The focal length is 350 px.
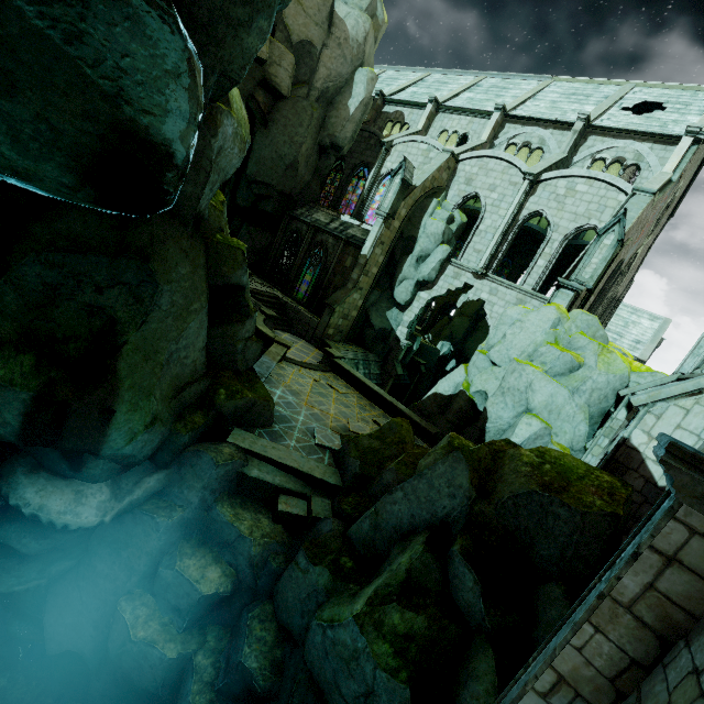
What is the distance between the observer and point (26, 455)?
24.8ft

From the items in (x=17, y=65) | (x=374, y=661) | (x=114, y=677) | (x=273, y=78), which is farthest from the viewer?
(x=273, y=78)

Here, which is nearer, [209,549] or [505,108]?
[209,549]

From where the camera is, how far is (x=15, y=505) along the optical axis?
6.77 m

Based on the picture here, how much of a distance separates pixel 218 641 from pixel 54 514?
4578mm

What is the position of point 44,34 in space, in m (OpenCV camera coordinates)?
(-3.62, -3.74, 4.14)

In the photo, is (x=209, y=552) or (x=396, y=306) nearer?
(x=209, y=552)

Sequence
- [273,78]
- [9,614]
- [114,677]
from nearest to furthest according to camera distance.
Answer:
[114,677]
[9,614]
[273,78]

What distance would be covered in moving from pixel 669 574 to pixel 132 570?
1007 cm

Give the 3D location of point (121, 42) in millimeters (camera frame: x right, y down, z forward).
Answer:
(-3030, -4072, 4629)

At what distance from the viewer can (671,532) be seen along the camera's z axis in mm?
3166

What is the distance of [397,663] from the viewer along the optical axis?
17.5 feet

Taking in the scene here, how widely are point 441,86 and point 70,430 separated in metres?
39.0

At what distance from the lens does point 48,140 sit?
4609 millimetres

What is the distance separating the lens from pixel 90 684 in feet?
26.8

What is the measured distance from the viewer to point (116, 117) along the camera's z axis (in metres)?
4.83

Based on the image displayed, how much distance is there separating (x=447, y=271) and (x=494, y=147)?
11012 mm

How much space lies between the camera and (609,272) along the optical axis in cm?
2027

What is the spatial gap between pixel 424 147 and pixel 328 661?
2929 cm

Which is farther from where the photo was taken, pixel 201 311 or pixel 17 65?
pixel 201 311

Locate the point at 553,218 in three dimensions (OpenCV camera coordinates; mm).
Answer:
(12015, -7956, 20953)

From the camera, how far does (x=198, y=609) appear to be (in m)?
8.02

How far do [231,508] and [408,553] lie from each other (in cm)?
485
